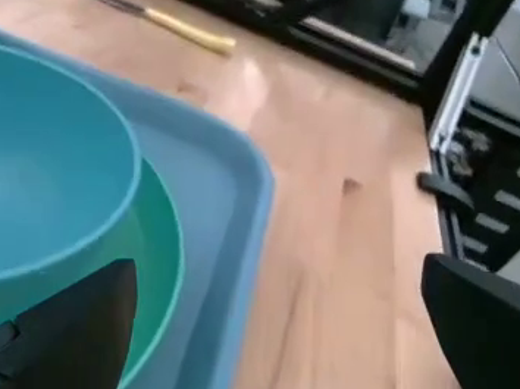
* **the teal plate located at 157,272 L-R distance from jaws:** left by 4.7 centimeters
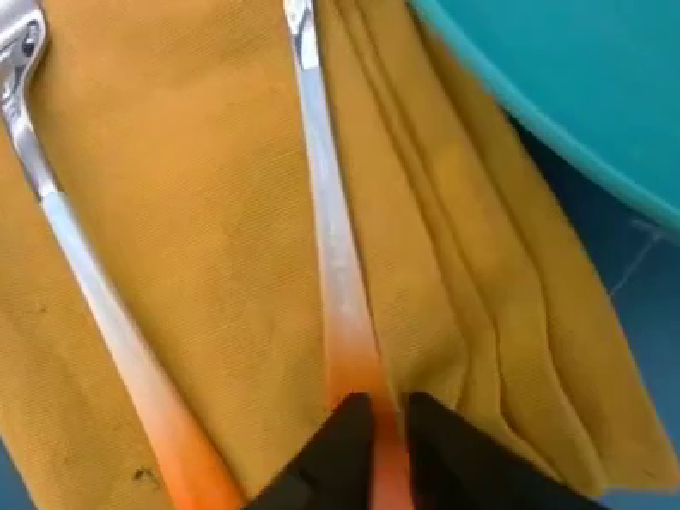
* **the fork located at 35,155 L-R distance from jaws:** left by 7.7 centimeters
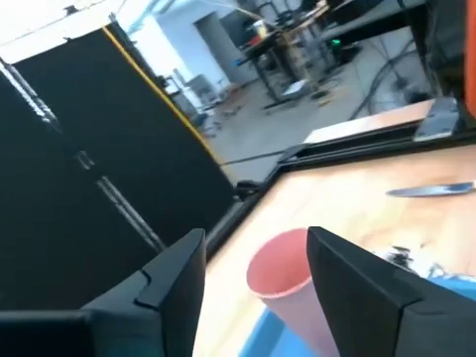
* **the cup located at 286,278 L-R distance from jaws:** right by 4.6 centimeters
